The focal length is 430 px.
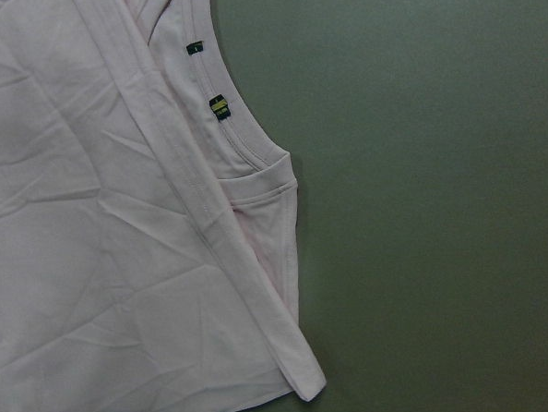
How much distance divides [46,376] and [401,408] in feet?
0.936

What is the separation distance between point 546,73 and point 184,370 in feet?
1.072

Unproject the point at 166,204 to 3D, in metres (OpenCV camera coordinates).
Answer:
(-0.082, -0.001, 0.328)

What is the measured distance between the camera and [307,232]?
0.306 m

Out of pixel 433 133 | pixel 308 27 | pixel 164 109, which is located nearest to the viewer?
pixel 433 133

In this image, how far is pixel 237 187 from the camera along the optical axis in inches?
12.45

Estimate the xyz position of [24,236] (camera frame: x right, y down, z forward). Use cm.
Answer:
(-21.2, 2.6, 36.4)

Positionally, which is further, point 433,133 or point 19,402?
point 19,402

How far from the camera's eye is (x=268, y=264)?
31.4 centimetres

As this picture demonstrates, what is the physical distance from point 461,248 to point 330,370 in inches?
4.91

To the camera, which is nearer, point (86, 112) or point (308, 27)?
point (308, 27)

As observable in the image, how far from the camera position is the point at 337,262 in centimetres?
30.1

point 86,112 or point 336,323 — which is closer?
point 336,323

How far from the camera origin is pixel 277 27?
12.21 inches

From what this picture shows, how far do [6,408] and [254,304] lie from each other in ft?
0.779

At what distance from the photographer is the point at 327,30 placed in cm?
30.1

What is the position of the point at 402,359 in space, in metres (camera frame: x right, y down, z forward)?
(0.088, 0.105, 0.290)

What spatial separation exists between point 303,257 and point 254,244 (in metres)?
0.038

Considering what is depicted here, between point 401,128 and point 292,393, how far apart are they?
0.203m

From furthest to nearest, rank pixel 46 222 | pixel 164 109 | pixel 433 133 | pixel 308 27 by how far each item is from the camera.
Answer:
pixel 46 222
pixel 164 109
pixel 308 27
pixel 433 133

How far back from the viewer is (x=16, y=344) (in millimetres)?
365

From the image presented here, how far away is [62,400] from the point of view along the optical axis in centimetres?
35.2

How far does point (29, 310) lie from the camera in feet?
1.189
